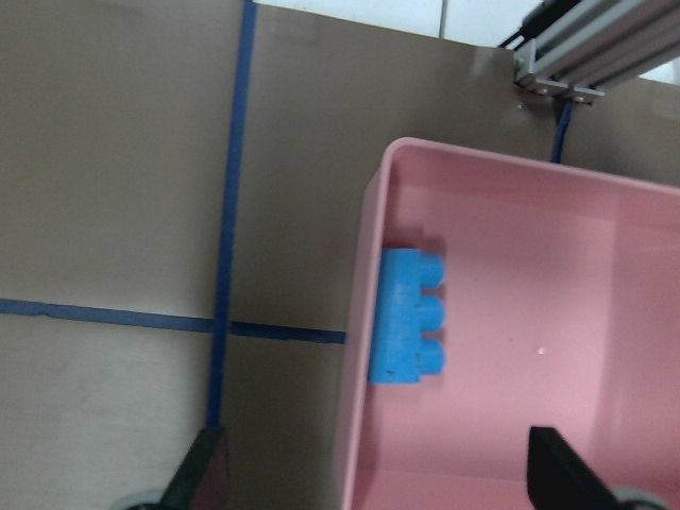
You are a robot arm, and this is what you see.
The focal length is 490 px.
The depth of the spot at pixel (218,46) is 35.9 cm.
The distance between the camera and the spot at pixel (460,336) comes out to 38.7 cm.
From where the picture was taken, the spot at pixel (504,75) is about 38.6 cm away.
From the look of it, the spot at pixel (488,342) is 39.1 cm from the camera.
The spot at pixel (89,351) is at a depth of 35.3 cm.
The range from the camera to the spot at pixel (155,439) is 36.1 cm.
